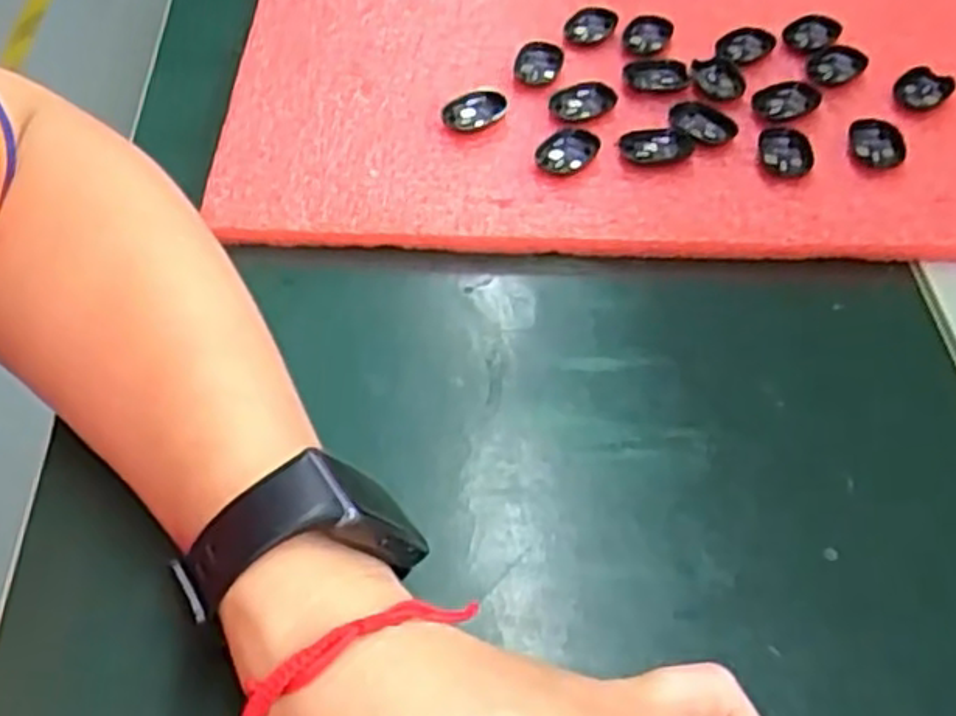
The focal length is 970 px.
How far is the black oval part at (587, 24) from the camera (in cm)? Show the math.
Edges: (563, 27), (615, 27)
Actual size ≈ 2.3 cm
Size in the image = 615 - 563 = 52 px
Depth = focal length * actual size / size in the image = 970 * 2.3 / 52 = 42.9 cm
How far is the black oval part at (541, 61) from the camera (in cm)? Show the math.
Edges: (513, 63), (563, 63)
Actual size ≈ 2.1 cm
Size in the image = 563 - 513 = 50 px
Depth = focal length * actual size / size in the image = 970 * 2.1 / 50 = 40.7 cm
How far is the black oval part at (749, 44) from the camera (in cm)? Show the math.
Edges: (716, 57), (773, 35)
Actual size ≈ 2.6 cm
Size in the image = sqrt((773 - 716)^2 + (57 - 35)^2) = 61 px
Depth = focal length * actual size / size in the image = 970 * 2.6 / 61 = 41.3 cm
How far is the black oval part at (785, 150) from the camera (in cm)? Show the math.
Edges: (757, 153), (813, 153)
Actual size ≈ 2.2 cm
Size in the image = 813 - 757 = 56 px
Depth = focal length * actual size / size in the image = 970 * 2.2 / 56 = 38.1 cm
